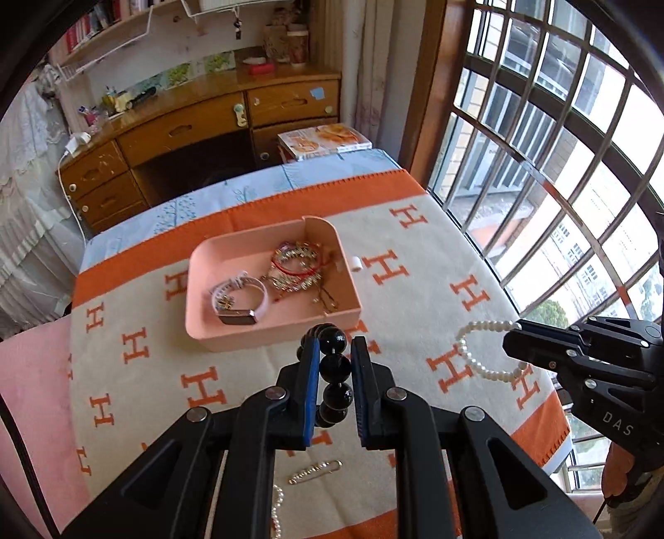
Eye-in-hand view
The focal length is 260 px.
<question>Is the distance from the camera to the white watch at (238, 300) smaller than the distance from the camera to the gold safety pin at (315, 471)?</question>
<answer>No</answer>
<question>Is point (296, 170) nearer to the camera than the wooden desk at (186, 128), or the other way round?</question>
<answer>point (296, 170)</answer>
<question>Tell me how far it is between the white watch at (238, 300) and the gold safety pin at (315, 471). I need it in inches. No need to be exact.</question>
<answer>8</answer>
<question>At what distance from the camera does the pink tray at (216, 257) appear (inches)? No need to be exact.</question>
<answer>12</answer>
